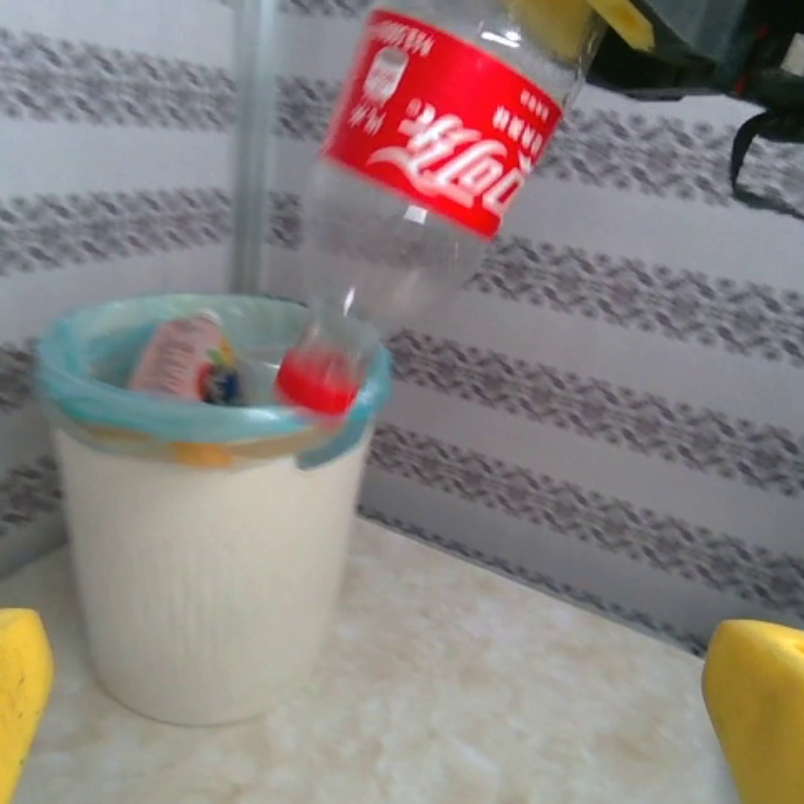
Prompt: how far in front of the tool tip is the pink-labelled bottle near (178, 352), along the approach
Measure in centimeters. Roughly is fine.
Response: 41

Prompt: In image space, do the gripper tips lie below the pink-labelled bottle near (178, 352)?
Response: yes

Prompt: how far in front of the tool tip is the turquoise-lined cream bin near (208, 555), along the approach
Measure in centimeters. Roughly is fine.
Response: 30

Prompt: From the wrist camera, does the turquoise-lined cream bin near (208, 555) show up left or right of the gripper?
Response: left

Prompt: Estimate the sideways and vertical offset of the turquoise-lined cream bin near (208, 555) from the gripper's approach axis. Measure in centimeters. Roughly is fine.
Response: left: 12 / down: 22

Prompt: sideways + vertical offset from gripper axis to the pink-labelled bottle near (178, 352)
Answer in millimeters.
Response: left: 154 / down: 113

